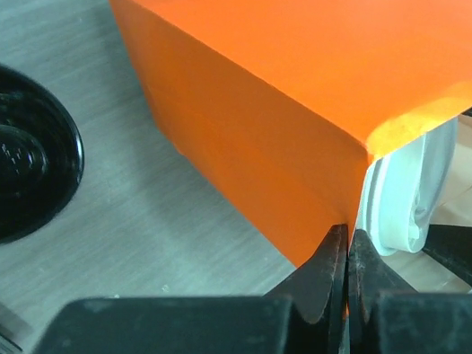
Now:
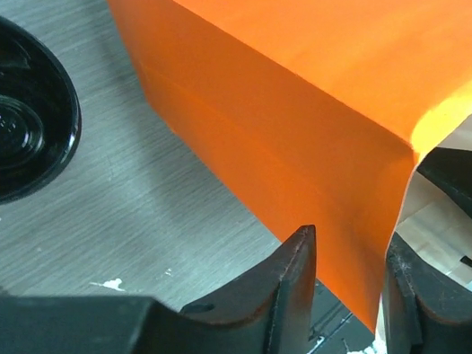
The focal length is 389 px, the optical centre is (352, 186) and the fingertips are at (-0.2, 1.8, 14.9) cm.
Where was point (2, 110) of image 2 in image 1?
[6, 140]
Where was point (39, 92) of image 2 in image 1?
[39, 121]
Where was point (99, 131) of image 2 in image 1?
[99, 155]
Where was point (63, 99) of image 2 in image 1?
[62, 126]
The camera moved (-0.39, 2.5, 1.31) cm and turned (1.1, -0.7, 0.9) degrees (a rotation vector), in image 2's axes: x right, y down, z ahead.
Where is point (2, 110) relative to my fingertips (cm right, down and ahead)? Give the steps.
In image 1: (6, 140)
Lens distortion: small
With the camera's turn undone = (6, 140) rotated by (-1.1, 0.7, -0.9) degrees = (14, 153)
Disparity in y = 153 − 110 = 43 px
Pixels from centre = 153 − 186 = -33 px
Depth = (focal length × move down − pixels from centre × move ahead) / disparity = (389 × 2.5 − (-33) × 1.31) / 43 = (972.5 − (-43.23)) / 43 = 1015.73 / 43 = 23.6 cm
Right of the camera ≈ -21.5 cm
Down from the camera ≈ -4.7 cm
Offset = (right, down, depth) − fingertips = (-21.5, -4.7, 23.6) − (-0.2, 1.8, 14.9) = (-21.3, -6.5, 8.7) cm
Would closing now pinch that exact spot? no
